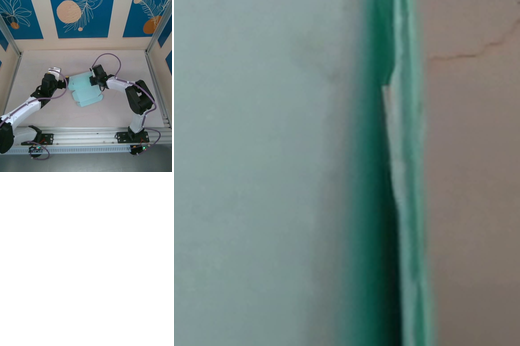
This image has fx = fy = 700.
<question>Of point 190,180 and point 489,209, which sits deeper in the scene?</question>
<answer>My answer is point 489,209.</answer>
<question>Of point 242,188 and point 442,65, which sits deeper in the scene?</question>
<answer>My answer is point 442,65.</answer>
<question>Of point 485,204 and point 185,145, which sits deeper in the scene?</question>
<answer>My answer is point 485,204.</answer>
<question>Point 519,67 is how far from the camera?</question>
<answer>6 inches.</answer>
